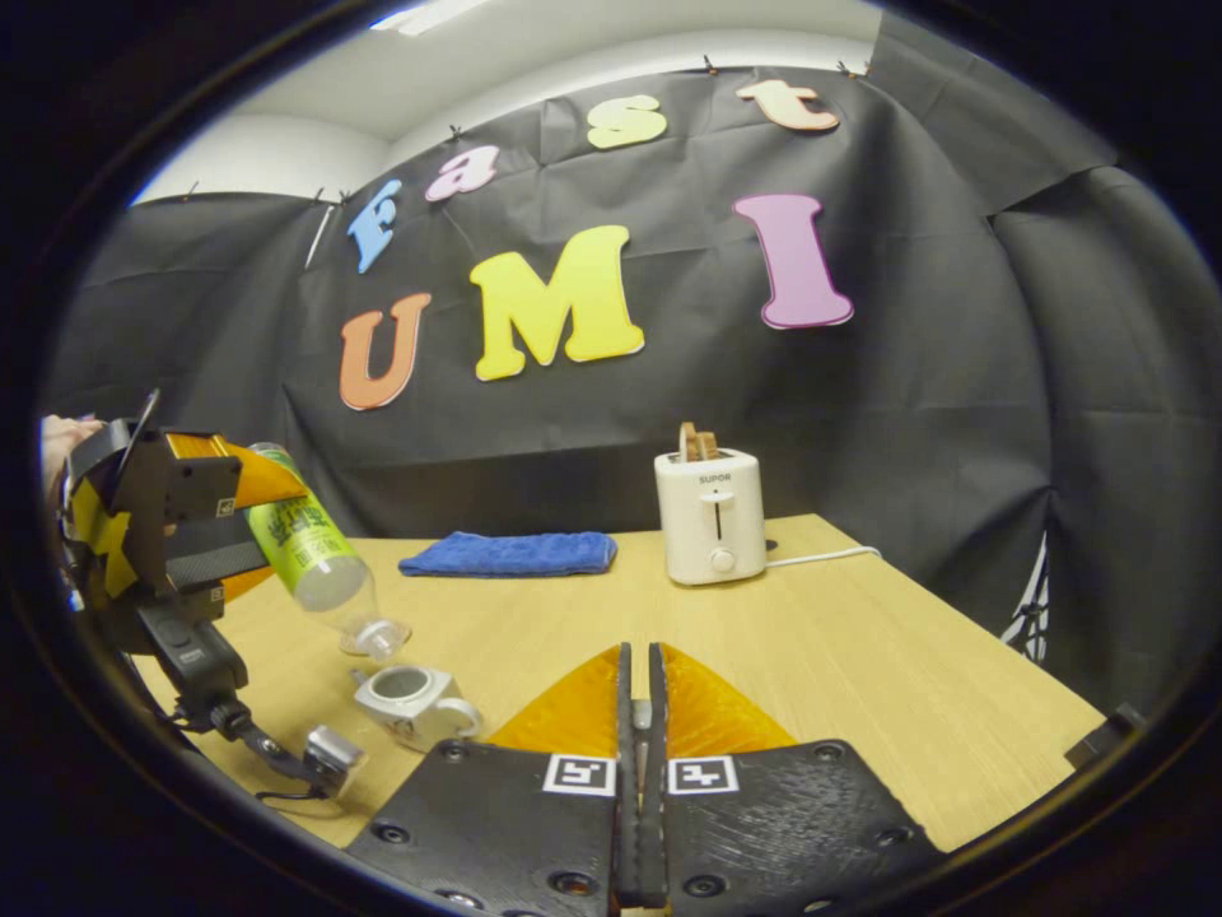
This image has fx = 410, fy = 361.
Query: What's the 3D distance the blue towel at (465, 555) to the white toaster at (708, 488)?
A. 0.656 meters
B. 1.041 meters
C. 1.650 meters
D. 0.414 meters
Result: D.
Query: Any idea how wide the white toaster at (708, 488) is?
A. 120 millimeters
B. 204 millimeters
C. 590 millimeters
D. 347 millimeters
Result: A.
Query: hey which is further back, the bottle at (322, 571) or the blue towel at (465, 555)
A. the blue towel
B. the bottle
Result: A.
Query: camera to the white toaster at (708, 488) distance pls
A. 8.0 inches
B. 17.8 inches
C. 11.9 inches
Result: B.
